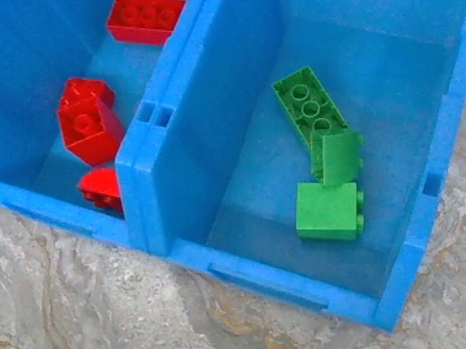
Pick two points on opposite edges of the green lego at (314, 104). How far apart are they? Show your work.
True size ≈ 3.3 cm
Edges: (291, 118), (329, 96)
Size in pixels = sqrt((329 - 291)^2 + (118 - 96)^2) = 44 px
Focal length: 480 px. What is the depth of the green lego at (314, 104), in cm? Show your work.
Depth = focal length * true size / size in pixels = 480 * 3.3 / 44 = 36.0 cm
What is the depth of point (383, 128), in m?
0.352
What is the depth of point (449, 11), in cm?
32.7
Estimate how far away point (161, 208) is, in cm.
26.6
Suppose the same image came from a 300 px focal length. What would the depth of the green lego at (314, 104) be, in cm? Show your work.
Depth = focal length * true size / size in pixels = 300 * 3.3 / 44 = 22.5 cm
